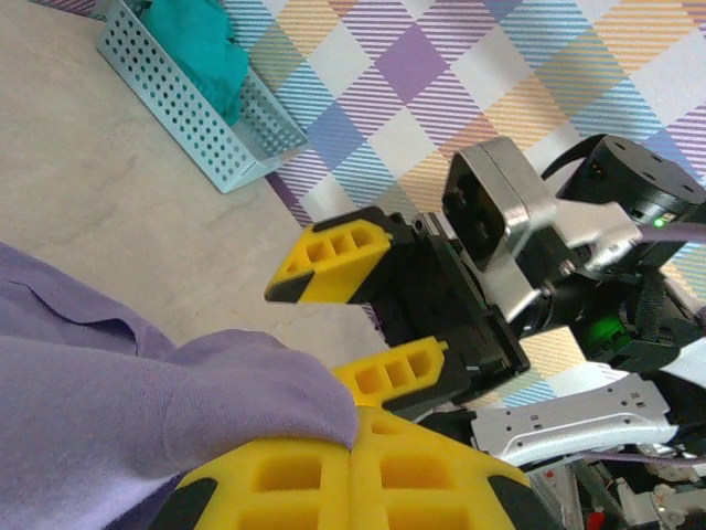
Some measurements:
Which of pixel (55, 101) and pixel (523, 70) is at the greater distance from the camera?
Pixel (523, 70)
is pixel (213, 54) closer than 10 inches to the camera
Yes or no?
No
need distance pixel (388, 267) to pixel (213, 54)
Approximately 21.4 inches
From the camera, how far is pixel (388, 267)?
Approximately 9.1 inches
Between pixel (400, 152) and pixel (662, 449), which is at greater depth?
Pixel (400, 152)
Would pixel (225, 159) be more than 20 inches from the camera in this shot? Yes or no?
Yes
